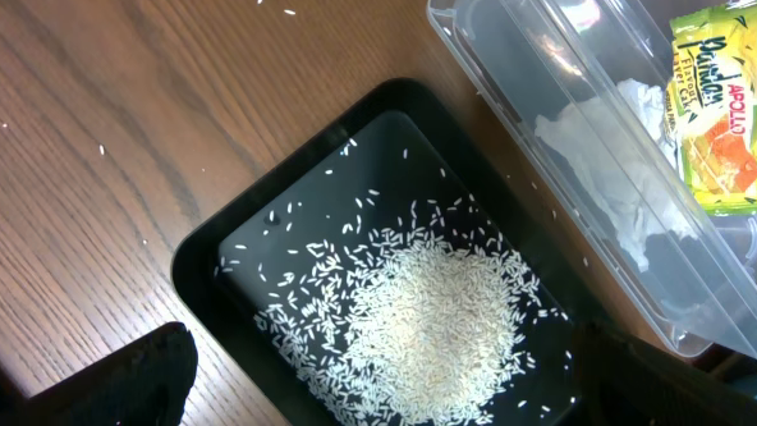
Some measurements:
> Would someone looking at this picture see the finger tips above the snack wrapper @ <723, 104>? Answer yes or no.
no
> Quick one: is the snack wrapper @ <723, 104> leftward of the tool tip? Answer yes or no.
no
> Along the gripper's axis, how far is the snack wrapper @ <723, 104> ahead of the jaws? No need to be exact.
19 cm
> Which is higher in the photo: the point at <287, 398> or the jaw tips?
the jaw tips
